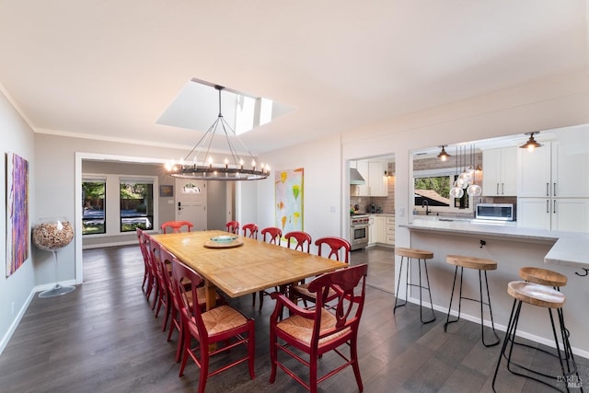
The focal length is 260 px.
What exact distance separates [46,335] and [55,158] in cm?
266

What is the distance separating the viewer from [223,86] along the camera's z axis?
2514 mm

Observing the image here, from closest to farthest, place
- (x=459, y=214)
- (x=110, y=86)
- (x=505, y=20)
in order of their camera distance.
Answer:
(x=505, y=20) → (x=110, y=86) → (x=459, y=214)

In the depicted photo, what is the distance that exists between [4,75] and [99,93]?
0.63 meters

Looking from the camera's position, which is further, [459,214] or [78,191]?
[459,214]

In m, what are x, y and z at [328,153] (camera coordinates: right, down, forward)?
(0.56, -0.73, 4.37)

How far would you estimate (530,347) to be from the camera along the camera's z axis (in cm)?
231

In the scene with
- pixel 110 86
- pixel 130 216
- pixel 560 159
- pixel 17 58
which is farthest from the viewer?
pixel 130 216

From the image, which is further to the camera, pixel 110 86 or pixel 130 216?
pixel 130 216

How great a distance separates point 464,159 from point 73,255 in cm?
733

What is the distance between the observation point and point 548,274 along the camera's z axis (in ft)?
6.81

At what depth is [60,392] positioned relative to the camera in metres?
1.78

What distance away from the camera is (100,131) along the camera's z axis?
3.91 m

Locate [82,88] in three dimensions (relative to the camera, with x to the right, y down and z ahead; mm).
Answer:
(-1984, -1007, 2432)

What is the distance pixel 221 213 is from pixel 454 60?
8079 millimetres

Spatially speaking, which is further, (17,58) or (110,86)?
(110,86)

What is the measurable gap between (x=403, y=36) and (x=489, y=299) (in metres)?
2.58

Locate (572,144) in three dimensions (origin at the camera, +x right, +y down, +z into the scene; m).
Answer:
(3.65, -0.68, 3.41)

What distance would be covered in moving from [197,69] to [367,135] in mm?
2487

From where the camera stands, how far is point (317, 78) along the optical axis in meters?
2.27

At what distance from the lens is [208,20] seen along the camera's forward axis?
4.97 feet

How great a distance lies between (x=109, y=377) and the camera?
1.92 m

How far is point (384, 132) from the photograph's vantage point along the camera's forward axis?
11.6ft
